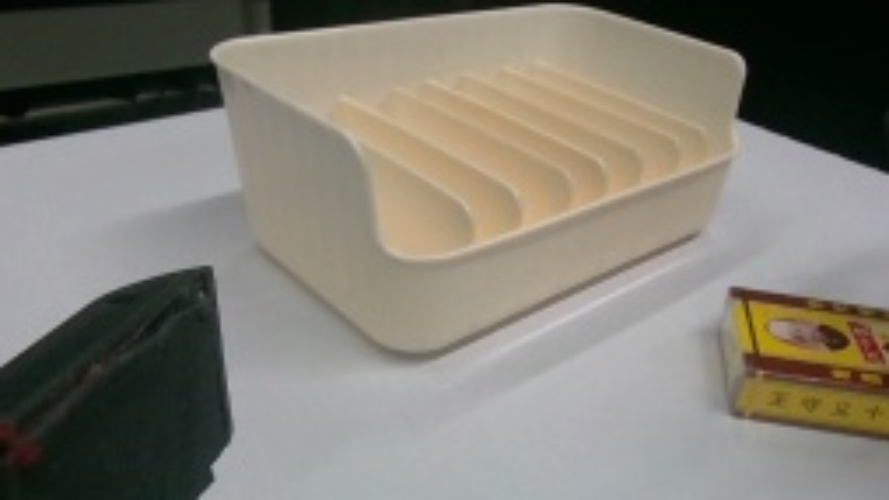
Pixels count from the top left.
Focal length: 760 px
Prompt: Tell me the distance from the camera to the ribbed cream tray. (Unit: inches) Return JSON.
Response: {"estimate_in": 13.3}

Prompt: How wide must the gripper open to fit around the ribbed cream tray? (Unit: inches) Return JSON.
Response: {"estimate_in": 9.5}

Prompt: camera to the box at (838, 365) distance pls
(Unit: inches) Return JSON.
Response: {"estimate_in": 11.1}

